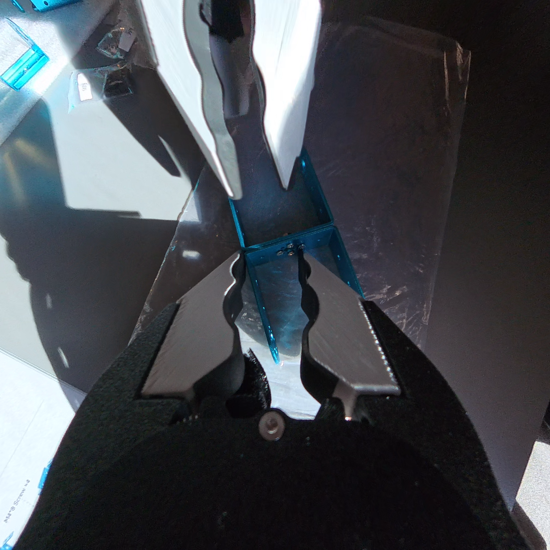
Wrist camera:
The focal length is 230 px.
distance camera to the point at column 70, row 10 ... 23.2 cm
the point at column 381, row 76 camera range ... 18.6 cm
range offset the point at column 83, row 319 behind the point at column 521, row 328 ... 2.1 cm
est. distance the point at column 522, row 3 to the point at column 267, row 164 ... 25.0 cm
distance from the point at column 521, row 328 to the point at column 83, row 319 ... 27.8 cm
